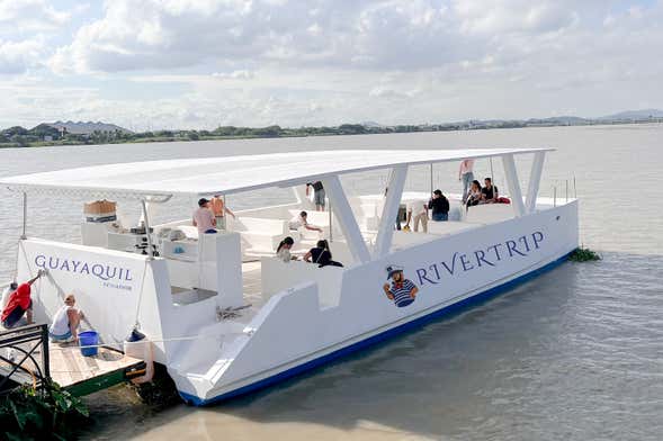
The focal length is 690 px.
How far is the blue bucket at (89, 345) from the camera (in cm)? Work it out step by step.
Opposite edges: (89, 329), (89, 357)
Actual span ≈ 34.0 cm
Span in pixels = 357 - 329 = 28 px
Depth = focal length · actual span / span in pixels = 690 · 34.0 / 28 = 837.9 cm
